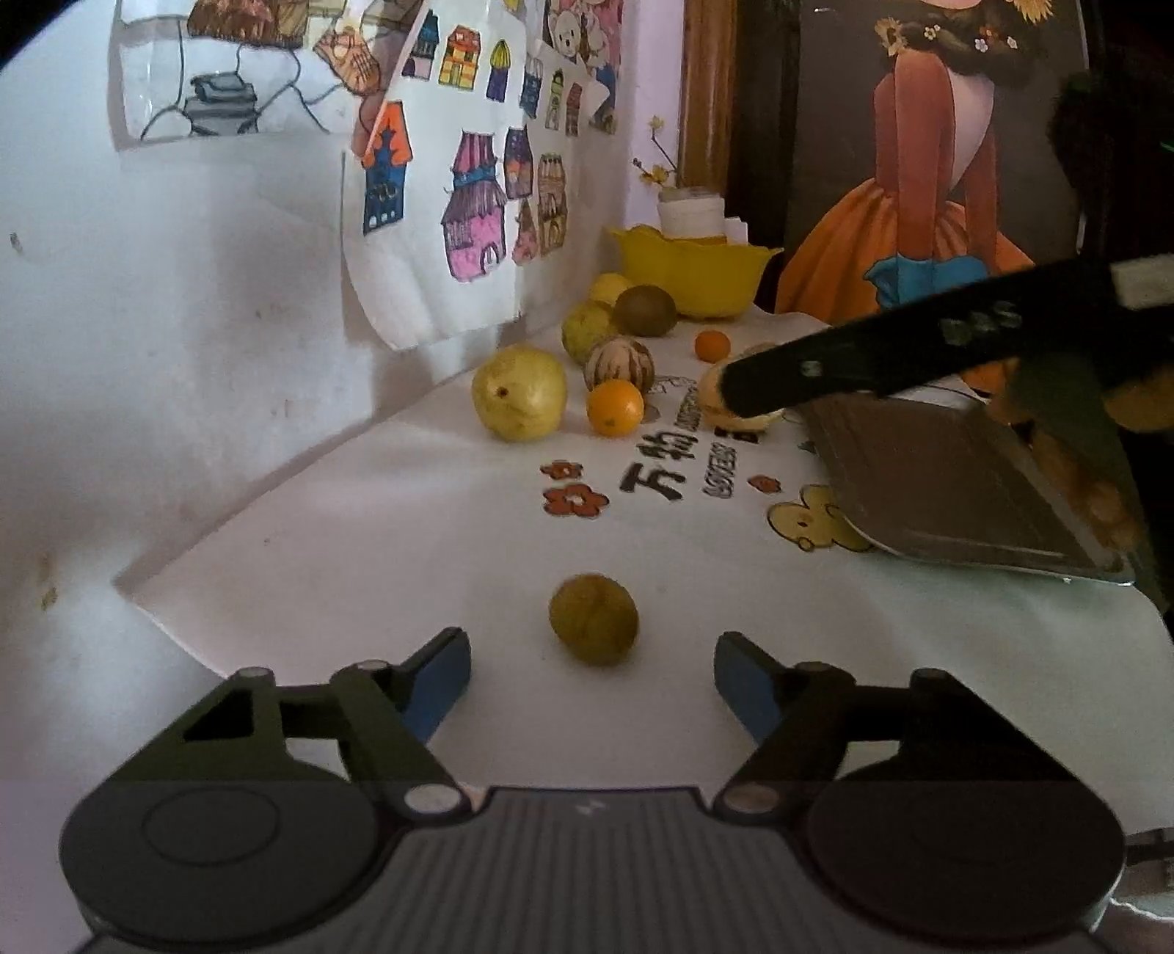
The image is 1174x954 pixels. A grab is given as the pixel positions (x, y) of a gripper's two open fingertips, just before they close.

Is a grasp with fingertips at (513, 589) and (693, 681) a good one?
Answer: Yes

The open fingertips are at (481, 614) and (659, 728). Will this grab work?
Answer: No

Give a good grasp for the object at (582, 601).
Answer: [[484, 617], [706, 657]]

